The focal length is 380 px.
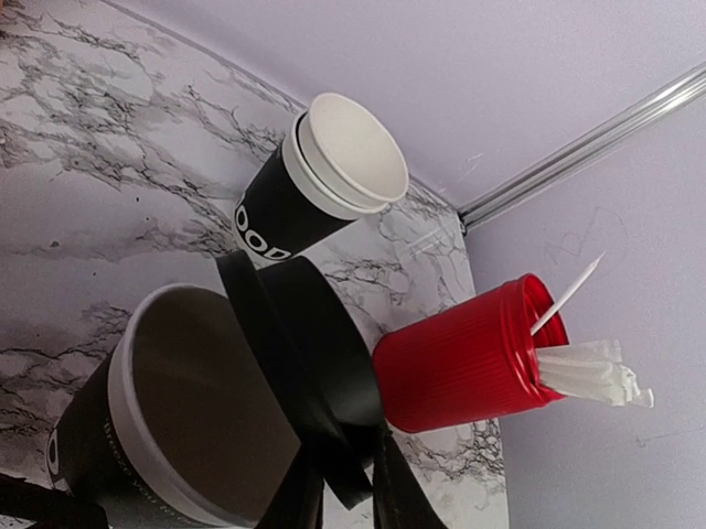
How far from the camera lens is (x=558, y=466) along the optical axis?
0.410 m

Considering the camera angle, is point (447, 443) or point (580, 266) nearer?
point (447, 443)

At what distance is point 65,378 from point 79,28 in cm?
32.3

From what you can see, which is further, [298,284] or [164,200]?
[164,200]

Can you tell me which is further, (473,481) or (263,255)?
(473,481)

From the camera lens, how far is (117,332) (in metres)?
0.205

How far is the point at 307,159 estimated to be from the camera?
0.218m

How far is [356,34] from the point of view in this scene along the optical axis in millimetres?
399

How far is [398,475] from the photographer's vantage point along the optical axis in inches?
2.85

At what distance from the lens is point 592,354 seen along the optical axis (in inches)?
7.73

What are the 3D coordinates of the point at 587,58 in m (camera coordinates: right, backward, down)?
(0.339, -0.403, -0.281)

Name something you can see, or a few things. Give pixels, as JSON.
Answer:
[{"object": "round black lid", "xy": [314, 364]}]

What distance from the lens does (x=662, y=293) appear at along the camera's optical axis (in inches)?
15.17

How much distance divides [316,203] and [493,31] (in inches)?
14.06

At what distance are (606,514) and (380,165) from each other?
507 millimetres

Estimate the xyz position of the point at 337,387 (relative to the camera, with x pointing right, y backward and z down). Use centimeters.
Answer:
(-0.2, -9.0, 3.1)

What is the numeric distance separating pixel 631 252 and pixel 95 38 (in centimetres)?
70.4

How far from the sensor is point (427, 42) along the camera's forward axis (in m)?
0.407
